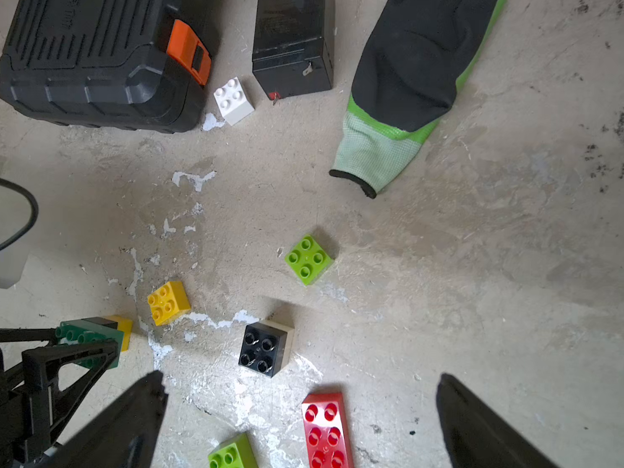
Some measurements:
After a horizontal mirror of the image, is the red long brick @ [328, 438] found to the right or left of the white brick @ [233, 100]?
left
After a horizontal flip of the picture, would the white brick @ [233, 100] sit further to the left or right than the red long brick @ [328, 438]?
right
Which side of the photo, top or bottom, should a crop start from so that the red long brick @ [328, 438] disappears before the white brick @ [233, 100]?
bottom
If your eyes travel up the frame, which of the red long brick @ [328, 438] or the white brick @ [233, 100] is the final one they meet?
the white brick
